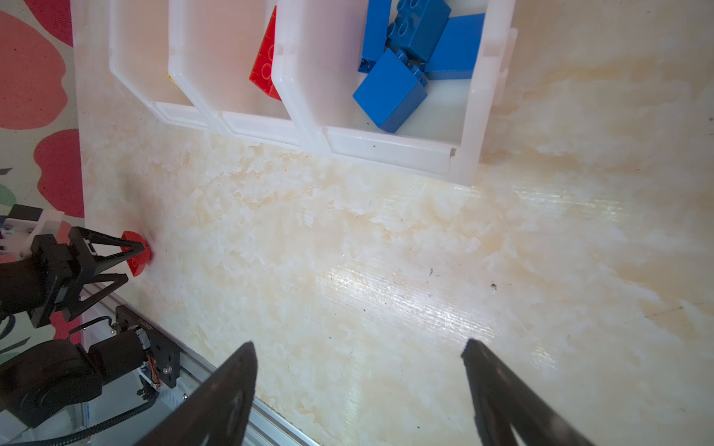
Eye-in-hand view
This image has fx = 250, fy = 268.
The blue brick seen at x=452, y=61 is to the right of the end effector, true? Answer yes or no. yes
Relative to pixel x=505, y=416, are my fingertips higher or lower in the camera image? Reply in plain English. In the camera image, the fingertips appear higher than pixel x=505, y=416.
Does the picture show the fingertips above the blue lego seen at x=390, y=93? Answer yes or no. No.
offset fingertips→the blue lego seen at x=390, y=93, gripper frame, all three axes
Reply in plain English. 2.3 cm to the right, 7.9 cm up and 12.5 cm forward to reach the blue lego seen at x=390, y=93.
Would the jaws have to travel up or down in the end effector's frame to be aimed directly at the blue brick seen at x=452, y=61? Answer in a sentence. To aim directly at the blue brick seen at x=452, y=61, the end effector must shift, in its own frame, up.
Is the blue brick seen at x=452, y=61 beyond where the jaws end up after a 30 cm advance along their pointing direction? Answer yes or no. no
